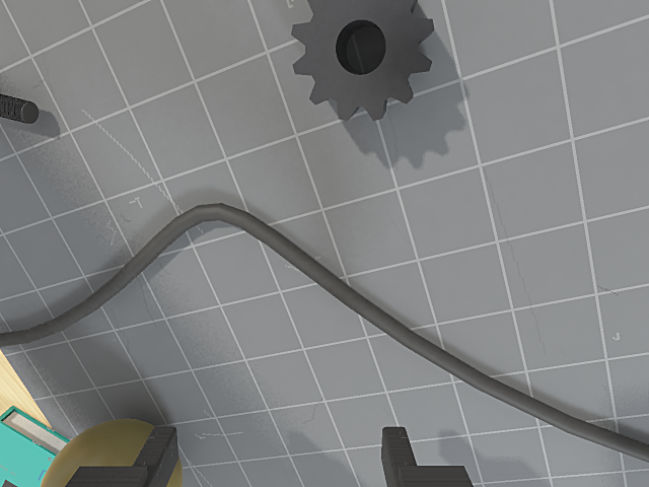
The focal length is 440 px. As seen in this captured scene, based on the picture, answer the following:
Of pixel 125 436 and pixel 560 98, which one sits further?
pixel 125 436

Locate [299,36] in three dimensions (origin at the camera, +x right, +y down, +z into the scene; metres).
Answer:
(-0.007, -0.055, 0.115)

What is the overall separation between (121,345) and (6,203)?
0.07 m

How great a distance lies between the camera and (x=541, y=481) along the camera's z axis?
182 mm

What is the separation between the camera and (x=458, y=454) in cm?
18.5

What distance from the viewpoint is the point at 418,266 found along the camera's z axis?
0.513 ft

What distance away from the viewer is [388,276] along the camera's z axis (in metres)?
0.16

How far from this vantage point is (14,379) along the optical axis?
0.22 meters

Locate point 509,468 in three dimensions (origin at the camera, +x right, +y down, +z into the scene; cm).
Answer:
(7.7, 9.4, 18.3)

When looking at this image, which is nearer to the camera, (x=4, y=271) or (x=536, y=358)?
(x=536, y=358)

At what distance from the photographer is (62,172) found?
6.62 inches

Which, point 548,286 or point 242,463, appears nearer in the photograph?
point 548,286

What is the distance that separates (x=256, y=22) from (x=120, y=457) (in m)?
0.17

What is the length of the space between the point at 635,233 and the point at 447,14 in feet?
0.30

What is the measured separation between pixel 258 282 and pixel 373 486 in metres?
0.11

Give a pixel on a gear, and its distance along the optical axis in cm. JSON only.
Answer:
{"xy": [333, 53], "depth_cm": 11.5}

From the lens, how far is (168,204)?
0.17 metres

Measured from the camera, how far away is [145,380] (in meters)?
0.20
